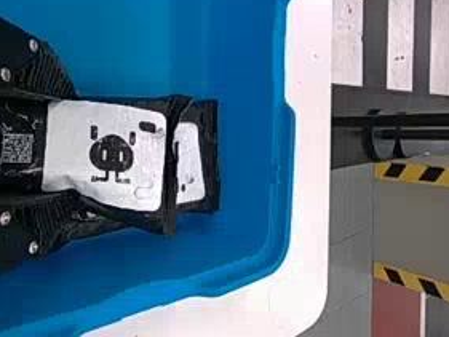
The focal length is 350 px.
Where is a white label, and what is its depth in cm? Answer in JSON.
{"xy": [106, 138], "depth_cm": 17.7}
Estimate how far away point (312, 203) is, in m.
0.403
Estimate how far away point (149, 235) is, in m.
0.254
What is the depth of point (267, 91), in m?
0.252
